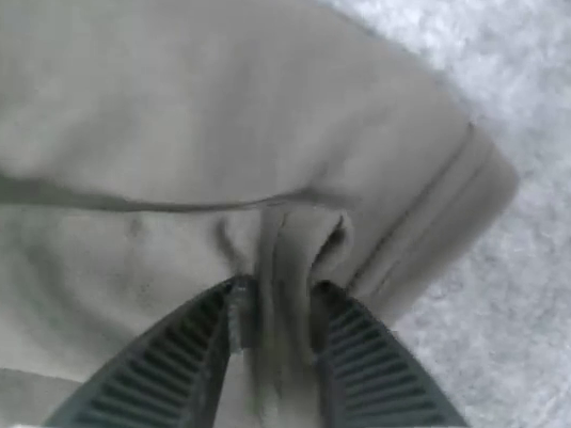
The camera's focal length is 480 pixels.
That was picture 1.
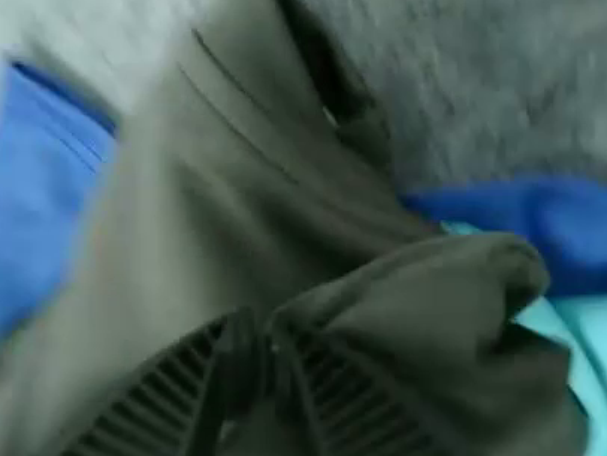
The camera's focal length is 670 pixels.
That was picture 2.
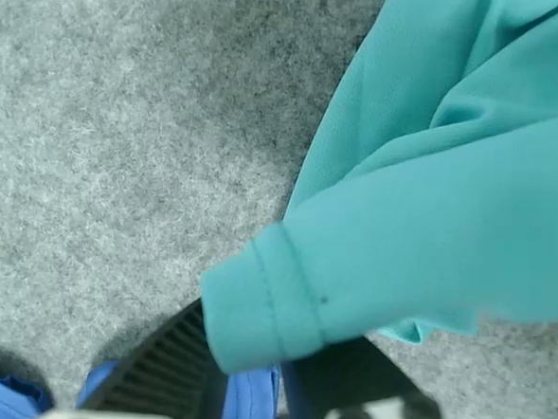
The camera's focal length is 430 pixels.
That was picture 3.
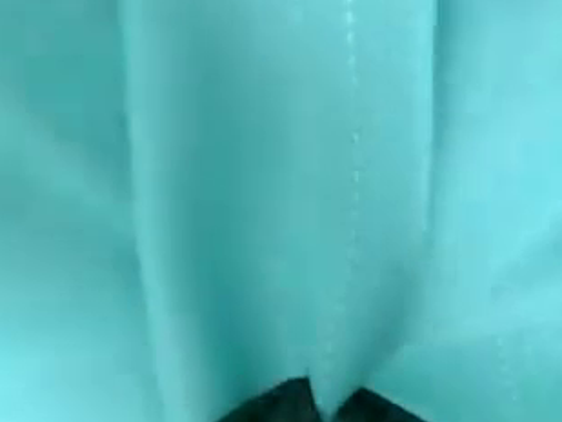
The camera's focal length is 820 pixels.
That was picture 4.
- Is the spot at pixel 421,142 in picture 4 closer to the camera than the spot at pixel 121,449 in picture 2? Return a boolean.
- False
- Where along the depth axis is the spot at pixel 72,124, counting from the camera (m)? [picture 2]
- 0.205 metres
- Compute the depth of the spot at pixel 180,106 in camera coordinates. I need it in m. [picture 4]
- 0.129 metres
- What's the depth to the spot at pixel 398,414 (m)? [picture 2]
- 0.099 metres
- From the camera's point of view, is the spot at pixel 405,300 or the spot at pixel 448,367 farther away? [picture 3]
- The spot at pixel 448,367
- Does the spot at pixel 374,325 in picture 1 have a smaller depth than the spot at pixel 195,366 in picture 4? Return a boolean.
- True
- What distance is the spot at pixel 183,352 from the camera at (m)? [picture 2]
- 0.115 metres
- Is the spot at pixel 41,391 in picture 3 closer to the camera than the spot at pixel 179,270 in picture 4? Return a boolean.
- False
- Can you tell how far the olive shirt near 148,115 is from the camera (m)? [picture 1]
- 0.127 metres
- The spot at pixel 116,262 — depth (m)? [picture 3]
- 0.191 metres
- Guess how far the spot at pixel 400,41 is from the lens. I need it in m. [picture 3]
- 0.139 metres
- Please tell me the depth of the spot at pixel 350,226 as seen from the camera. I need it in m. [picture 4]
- 0.130 metres
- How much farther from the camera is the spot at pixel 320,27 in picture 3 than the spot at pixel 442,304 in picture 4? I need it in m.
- 0.023 metres
